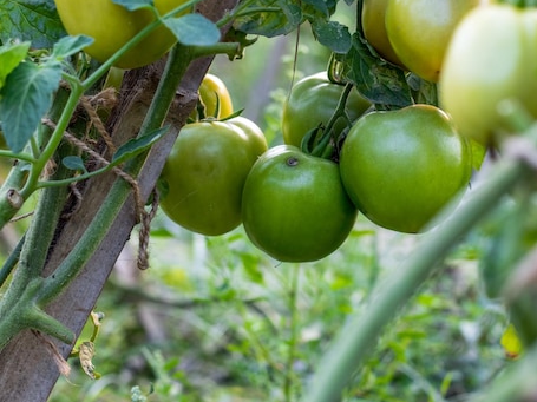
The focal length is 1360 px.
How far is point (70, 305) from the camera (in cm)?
74.9
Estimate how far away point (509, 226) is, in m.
0.455
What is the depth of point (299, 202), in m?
0.769
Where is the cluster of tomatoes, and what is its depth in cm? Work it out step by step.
Pixel: (313, 178)
Edge pixels: (159, 178), (471, 159)
Span in the image = √((471 - 159)² + (178 - 159)²) = 313 px
Physical span ≈ 17.9 cm
Depth = focal length · physical span / span in the image = 1360 · 17.9 / 313 = 77.8 cm
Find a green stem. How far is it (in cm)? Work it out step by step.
Pixel: (119, 186)
Edge pixels: (46, 302), (188, 52)
Span in the image = √((188 - 46)² + (302 - 52)²) = 288 px
Physical span ≈ 14.9 cm
Depth = focal length · physical span / span in the image = 1360 · 14.9 / 288 = 70.4 cm
